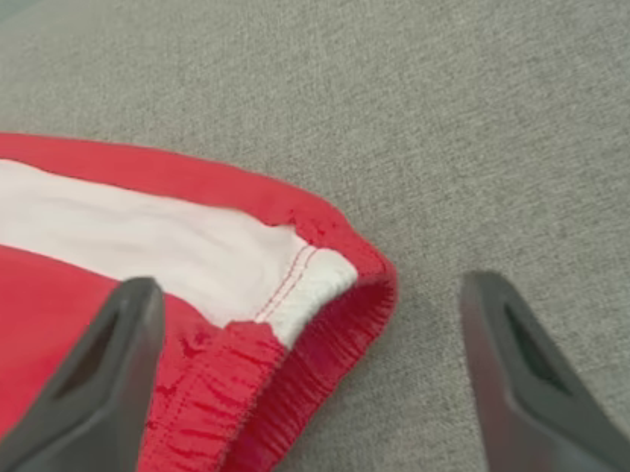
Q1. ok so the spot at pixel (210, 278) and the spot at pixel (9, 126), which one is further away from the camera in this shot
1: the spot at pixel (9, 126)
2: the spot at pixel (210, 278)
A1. 1: the spot at pixel (9, 126)

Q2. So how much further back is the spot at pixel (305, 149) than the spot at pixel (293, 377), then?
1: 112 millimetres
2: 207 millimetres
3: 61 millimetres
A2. 3: 61 millimetres

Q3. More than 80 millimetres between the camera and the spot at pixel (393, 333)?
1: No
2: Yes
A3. 2: Yes

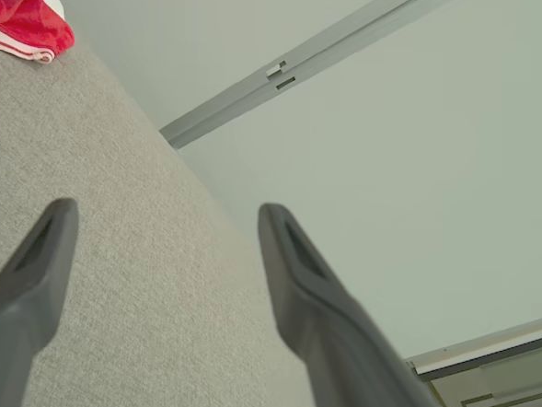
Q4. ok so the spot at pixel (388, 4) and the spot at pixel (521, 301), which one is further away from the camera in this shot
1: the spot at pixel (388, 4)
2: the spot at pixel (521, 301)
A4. 2: the spot at pixel (521, 301)

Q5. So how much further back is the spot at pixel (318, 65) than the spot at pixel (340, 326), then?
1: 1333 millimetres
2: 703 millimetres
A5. 2: 703 millimetres

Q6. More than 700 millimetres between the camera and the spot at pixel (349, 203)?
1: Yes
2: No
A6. 1: Yes

